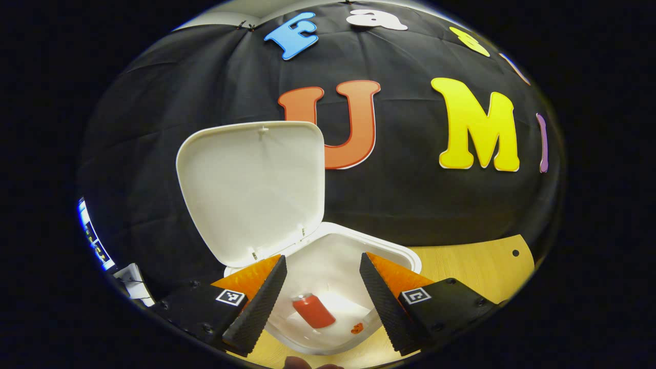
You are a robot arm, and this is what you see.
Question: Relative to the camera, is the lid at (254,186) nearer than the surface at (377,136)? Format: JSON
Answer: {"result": true}

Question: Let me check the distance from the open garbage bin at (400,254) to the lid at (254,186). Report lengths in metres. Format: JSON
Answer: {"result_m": 0.207}

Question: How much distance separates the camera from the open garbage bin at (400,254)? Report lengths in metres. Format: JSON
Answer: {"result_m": 0.189}

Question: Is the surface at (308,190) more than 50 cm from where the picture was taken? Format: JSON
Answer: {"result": false}

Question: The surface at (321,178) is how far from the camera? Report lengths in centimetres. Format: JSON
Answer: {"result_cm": 25.7}

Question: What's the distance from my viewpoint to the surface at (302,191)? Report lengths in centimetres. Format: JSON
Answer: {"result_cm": 23.3}

